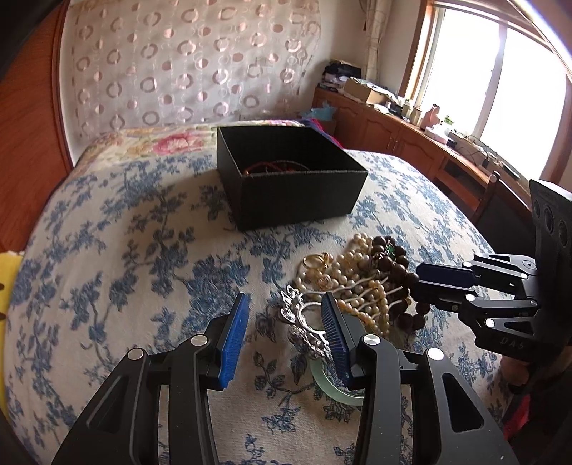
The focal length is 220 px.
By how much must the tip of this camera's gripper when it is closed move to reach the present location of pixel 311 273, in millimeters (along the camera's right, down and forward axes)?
(20, -11, 41)

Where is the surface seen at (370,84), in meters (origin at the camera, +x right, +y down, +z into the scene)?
(0.699, -1.311, 1.363)

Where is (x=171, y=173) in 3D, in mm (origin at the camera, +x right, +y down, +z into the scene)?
(-146, -89, 243)

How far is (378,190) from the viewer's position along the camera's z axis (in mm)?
294

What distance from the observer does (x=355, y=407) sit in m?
0.106

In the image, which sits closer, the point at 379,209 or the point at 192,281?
the point at 192,281

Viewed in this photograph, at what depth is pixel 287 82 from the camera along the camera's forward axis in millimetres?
1677

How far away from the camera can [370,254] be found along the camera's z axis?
0.600 ft

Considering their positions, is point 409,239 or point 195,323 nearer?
point 195,323

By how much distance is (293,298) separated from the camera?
148 mm

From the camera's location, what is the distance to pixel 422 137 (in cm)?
106.6

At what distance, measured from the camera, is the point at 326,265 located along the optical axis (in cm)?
17.5

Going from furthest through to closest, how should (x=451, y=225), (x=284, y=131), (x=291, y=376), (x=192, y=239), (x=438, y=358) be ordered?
(x=451, y=225), (x=284, y=131), (x=192, y=239), (x=291, y=376), (x=438, y=358)

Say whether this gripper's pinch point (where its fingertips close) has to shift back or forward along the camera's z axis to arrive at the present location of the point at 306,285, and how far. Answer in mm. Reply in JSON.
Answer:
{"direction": "forward", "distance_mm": 36}

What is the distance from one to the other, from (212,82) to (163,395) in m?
2.095

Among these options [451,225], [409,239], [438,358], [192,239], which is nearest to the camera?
[438,358]

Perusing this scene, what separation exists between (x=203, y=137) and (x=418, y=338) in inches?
46.99

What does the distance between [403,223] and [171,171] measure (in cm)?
30.4

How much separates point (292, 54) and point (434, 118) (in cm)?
135.1

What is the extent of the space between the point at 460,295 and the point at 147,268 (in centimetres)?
23.8

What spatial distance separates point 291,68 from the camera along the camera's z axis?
5.156 ft

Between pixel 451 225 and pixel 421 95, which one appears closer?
pixel 451 225

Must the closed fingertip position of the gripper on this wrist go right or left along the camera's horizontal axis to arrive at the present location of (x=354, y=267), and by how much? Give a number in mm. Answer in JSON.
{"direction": "right", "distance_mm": 58}

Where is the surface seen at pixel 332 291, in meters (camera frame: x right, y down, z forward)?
(0.035, 0.036, 0.159)

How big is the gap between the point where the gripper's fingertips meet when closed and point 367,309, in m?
0.060

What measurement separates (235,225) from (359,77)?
7.365 ft

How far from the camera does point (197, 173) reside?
24.8 cm
